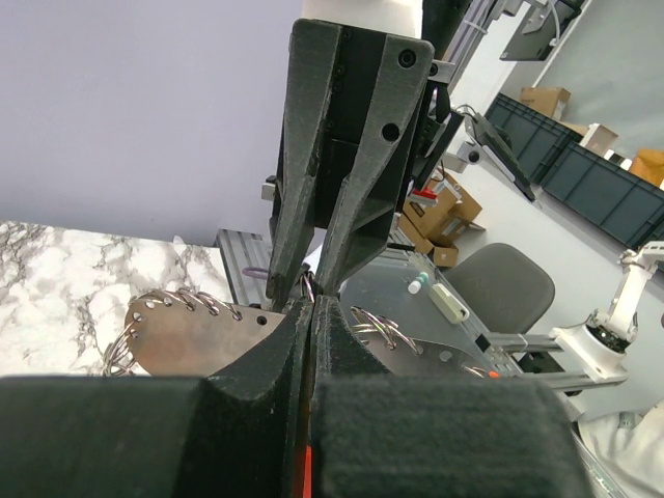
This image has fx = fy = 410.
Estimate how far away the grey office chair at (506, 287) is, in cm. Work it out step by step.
Physical size: about 37.6 cm
Endpoints: (476, 252), (536, 323)
Apparent size = sqrt((536 - 476)^2 + (323 - 252)^2) = 93 px
Depth = focal length * physical size / apparent size = 410 * 37.6 / 93 = 165.8 cm
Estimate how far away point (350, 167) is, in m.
0.19
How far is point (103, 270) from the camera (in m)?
0.59
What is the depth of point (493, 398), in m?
0.03
